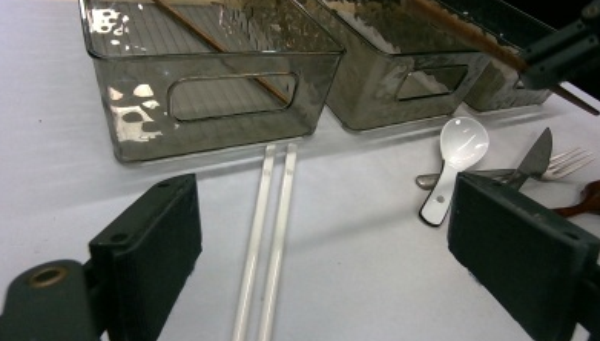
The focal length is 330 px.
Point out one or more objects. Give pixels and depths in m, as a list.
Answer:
- worktop [36,122]: 0.221 m

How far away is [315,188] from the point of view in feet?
0.783

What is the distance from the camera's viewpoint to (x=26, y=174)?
191 mm

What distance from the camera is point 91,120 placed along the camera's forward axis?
0.233 meters

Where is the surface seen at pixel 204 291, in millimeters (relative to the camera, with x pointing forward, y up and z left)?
(170, -62, 48)

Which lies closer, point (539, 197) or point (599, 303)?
point (599, 303)

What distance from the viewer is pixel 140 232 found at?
6.2cm

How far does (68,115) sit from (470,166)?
0.315m

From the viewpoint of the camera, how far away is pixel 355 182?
0.253 m

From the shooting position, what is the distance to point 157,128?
0.661 feet

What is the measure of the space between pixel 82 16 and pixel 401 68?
213 mm

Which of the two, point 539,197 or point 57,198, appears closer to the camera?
point 57,198

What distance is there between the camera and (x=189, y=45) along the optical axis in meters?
0.330

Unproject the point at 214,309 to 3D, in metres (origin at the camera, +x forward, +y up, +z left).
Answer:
(0.165, -0.069, 0.042)

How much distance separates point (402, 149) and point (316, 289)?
6.36 inches

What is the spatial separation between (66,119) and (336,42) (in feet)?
0.644

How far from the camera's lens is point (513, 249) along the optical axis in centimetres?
7.5

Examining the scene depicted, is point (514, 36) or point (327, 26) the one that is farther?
point (514, 36)
